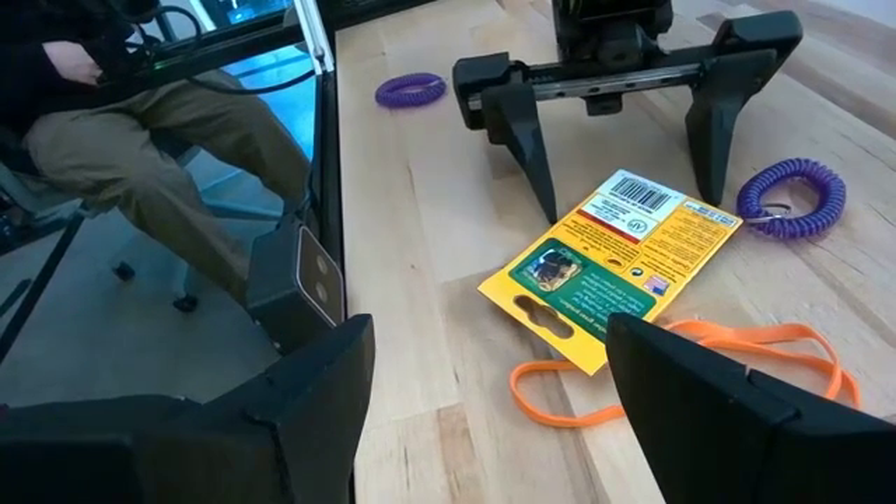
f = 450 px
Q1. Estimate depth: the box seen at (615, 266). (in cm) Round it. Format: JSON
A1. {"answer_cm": 22}

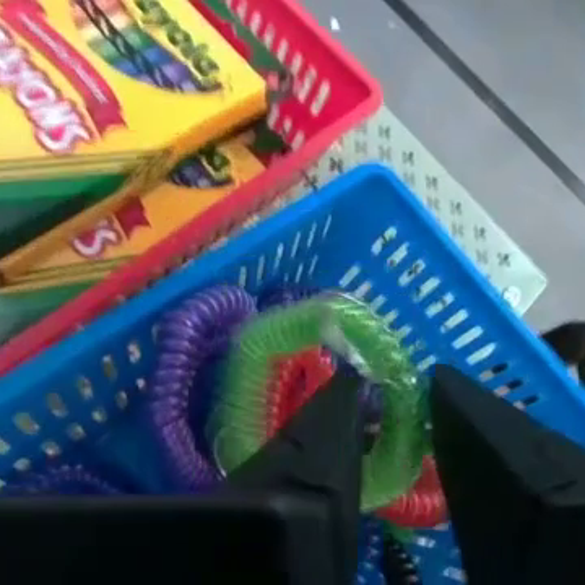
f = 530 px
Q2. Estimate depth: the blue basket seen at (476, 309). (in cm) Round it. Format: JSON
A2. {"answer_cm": 16}

